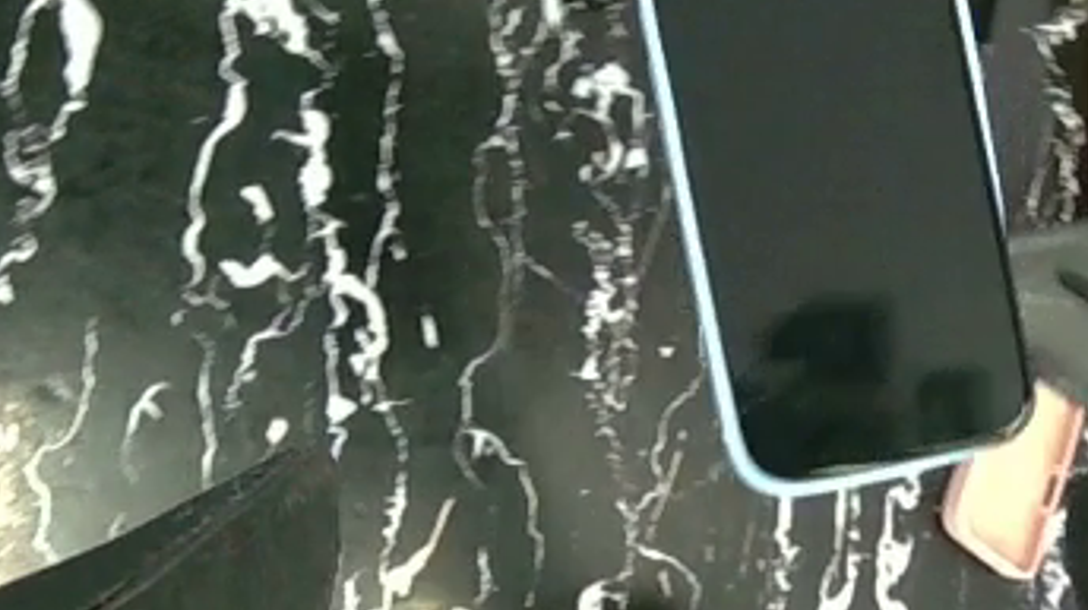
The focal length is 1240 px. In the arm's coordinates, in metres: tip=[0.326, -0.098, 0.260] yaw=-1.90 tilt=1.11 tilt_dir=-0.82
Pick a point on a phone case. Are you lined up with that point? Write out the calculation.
Phone case: at (754, 472)
Going straight down, the gripper lands at: (73, 418)
Offset right in the picture ≈ 0.108 m
Offset up in the picture ≈ -0.009 m
Picture right, in the arm's axes = (cos(yaw), sin(yaw)) = (cos(-1.90), sin(-1.90)) = (-0.323, -0.946)
Picture up, in the arm's axes = (-sin(yaw), cos(yaw)) = (0.946, -0.323)
Move = offset right * picture right + offset up * picture up = 0.108 * (-0.323, -0.946) + (-0.009) * (0.946, -0.323) = (-0.043, -0.099) m
Goal = tip + move = (0.326, -0.098) + (-0.043, -0.099) = (0.283, -0.197) m
Length of the move = sqrt((-0.043)^2 + (-0.099)^2) = 0.108 m
Lined up (within 0.02 m)? 0.108 >= 0.02, so no
